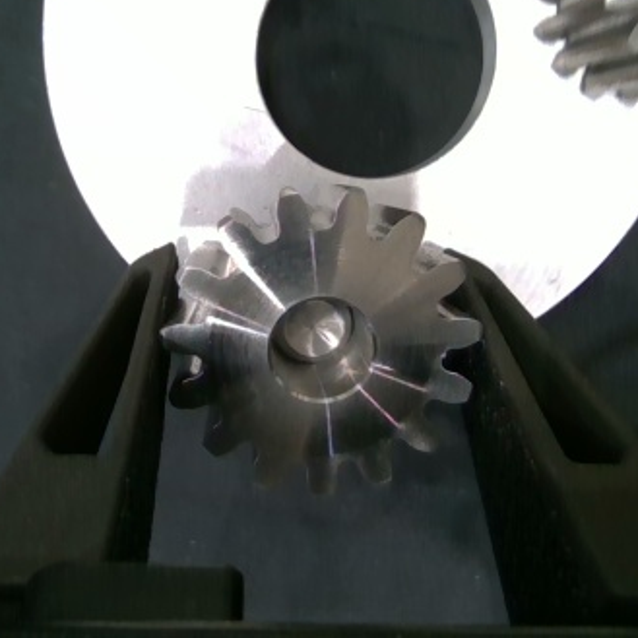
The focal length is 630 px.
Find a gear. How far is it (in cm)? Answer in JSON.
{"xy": [317, 330], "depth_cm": 10.2}
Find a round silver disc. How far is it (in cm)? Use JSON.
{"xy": [532, 194], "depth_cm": 13.8}
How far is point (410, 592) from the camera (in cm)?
16.7
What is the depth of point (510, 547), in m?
0.087
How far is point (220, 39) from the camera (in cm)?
13.2
